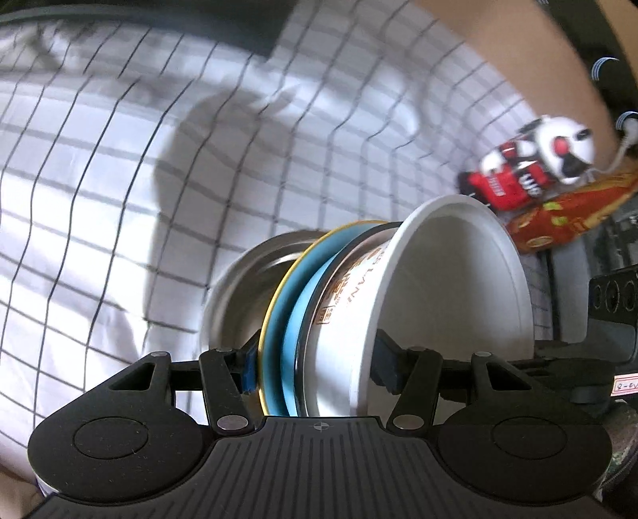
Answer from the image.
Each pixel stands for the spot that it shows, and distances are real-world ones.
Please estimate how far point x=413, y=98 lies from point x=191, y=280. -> 34.2 centimetres.
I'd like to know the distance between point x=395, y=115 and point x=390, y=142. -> 4.1 centimetres.
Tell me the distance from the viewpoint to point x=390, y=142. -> 37.2 centimetres.
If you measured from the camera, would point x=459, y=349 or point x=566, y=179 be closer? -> Point x=459, y=349.
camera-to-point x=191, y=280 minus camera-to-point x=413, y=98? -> -10.6 centimetres.
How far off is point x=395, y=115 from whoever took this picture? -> 34.2 centimetres.
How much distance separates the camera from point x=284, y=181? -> 29.6 centimetres.
